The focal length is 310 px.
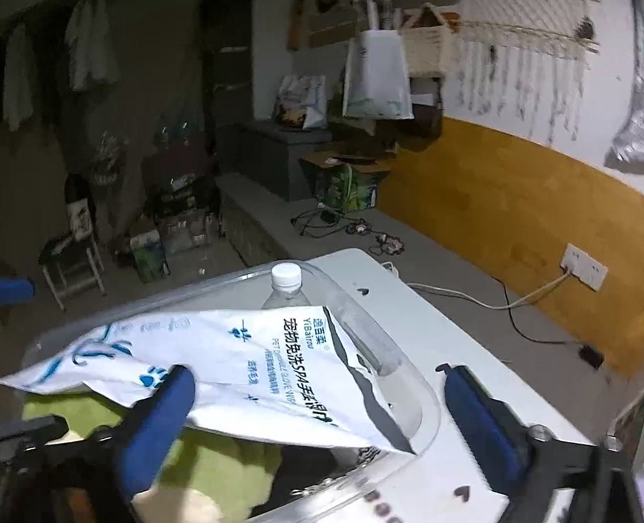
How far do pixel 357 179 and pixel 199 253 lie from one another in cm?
140.6

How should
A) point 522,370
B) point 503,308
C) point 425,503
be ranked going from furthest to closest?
point 503,308 > point 522,370 > point 425,503

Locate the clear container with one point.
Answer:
(368,338)

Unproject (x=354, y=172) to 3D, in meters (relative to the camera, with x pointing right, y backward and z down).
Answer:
(0.148, -1.342, -0.403)

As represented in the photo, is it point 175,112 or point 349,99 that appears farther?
point 175,112

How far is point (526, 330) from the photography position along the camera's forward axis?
810mm

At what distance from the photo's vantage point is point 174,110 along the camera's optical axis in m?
1.871

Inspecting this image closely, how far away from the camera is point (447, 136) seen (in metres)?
1.047

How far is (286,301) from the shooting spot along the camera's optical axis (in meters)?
0.354

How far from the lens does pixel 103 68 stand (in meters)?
1.401

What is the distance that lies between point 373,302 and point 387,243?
648 millimetres

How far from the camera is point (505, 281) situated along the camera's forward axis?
3.258ft

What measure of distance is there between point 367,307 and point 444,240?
2.375 ft

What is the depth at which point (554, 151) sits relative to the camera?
704mm

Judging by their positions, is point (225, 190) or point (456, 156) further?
point (225, 190)

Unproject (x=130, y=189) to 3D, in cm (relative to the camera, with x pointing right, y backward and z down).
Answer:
(-143.5, -194.1, -56.5)

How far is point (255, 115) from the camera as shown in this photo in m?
1.877

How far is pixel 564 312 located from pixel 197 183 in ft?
7.543
